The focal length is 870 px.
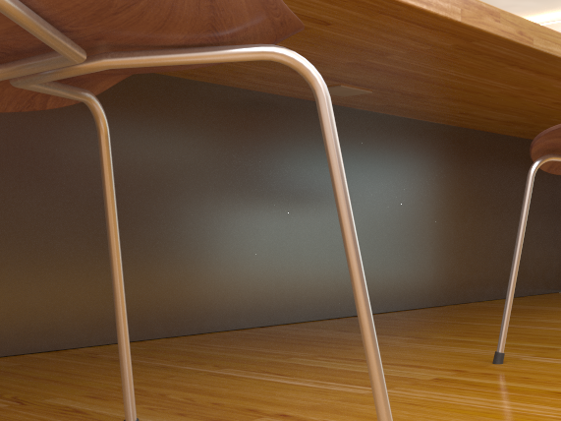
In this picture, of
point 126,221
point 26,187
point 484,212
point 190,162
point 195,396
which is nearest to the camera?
point 195,396

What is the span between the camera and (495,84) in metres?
1.96

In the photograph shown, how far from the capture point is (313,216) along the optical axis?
2.23m

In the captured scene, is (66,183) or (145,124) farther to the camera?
(145,124)

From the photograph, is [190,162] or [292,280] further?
[292,280]

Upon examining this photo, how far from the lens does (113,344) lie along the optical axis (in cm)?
178

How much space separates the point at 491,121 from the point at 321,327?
0.92 m

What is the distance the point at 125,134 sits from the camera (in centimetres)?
182

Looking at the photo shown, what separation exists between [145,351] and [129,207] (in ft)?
1.05

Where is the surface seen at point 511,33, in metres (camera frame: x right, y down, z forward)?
(0.41, -0.31, 1.53)

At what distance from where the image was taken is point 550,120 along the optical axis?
255 cm

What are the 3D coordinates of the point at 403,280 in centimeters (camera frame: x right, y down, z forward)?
(35, 20, 249)

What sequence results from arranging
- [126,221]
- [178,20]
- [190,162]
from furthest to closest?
[190,162] > [126,221] > [178,20]

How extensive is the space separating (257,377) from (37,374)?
36 cm

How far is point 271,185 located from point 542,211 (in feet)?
4.57

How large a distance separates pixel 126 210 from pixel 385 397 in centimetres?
121

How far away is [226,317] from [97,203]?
1.37 ft

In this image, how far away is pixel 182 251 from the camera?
6.30ft

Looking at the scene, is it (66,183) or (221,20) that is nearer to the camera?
(221,20)

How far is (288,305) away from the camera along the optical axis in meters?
2.15

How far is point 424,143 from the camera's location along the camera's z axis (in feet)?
8.47

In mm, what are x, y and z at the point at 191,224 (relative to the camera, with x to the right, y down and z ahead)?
(-194, 32, 1938)

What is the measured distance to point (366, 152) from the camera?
238 centimetres
